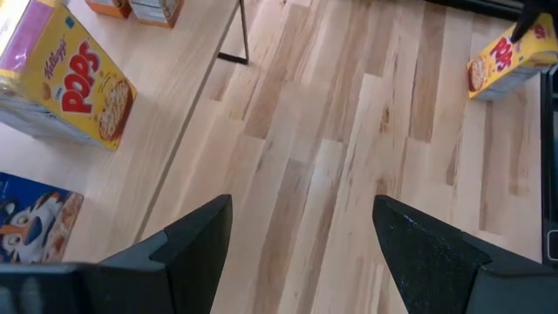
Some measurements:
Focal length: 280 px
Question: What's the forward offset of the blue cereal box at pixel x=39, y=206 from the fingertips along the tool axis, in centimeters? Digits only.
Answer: 10.1

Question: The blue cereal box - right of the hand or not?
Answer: no

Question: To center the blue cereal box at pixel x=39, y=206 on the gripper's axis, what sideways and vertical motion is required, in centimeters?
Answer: left by 20.4, down by 5.7

